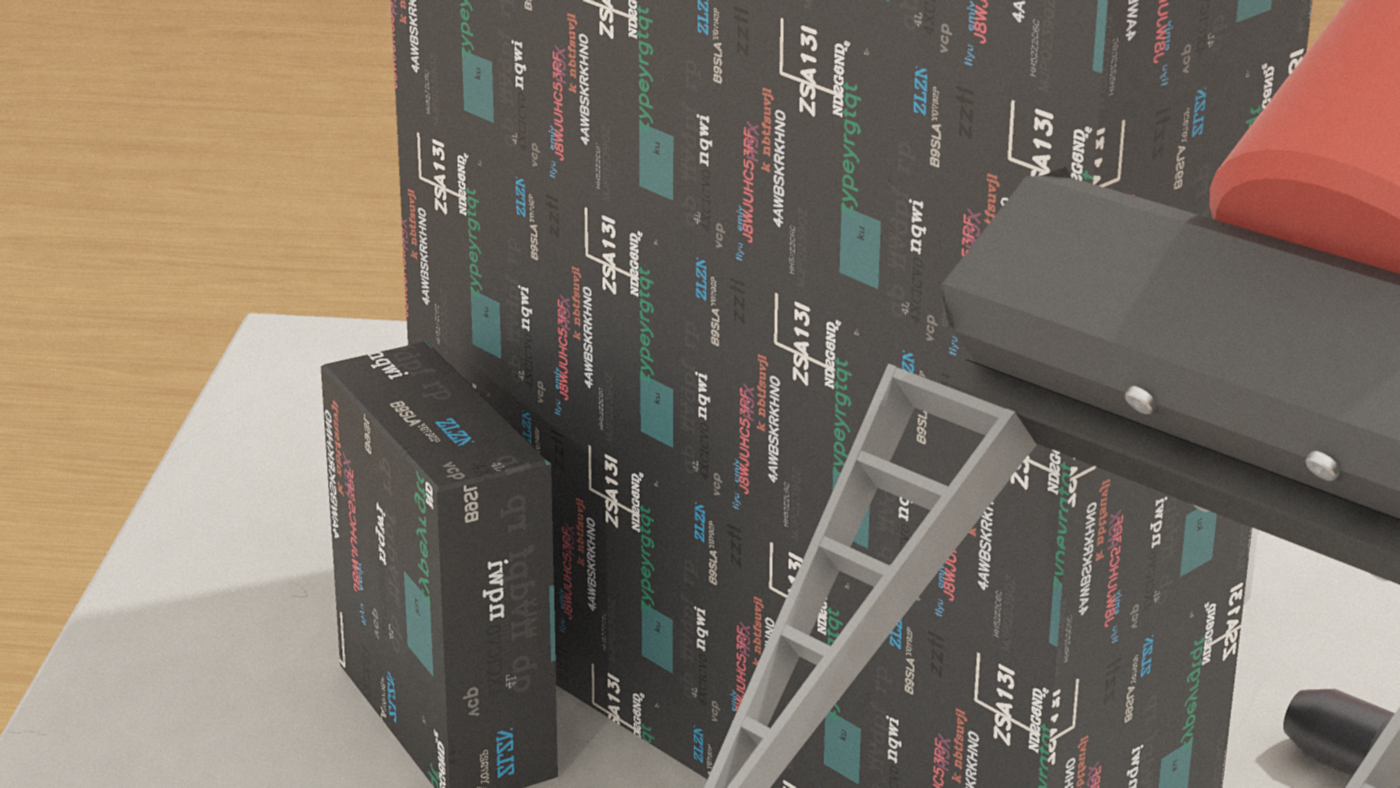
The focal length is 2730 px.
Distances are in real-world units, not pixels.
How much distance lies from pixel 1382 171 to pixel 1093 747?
18.3 centimetres

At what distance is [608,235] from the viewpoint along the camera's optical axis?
0.582m

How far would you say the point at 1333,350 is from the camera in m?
0.394

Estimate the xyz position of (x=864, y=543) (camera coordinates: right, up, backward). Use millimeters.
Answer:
(33, -30, -552)

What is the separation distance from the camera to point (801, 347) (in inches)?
21.54

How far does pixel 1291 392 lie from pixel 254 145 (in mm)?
2643

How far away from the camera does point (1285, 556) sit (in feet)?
2.327

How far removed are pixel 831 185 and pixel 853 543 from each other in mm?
76

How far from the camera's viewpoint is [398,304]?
8.564 feet

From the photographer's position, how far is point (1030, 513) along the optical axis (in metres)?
0.513

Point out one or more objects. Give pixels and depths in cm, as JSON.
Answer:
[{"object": "box", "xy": [442, 568], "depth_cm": 58.0}]

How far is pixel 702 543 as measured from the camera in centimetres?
59.2

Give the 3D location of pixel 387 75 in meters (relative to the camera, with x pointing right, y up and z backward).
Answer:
(-0.360, 0.367, -3.151)

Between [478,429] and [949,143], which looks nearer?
[949,143]

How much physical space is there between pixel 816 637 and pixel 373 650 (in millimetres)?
117

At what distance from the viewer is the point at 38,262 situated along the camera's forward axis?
2.691 m

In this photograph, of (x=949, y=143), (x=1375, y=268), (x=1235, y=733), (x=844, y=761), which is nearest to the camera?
(x=1375, y=268)

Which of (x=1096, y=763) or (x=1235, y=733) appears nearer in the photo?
(x=1096, y=763)
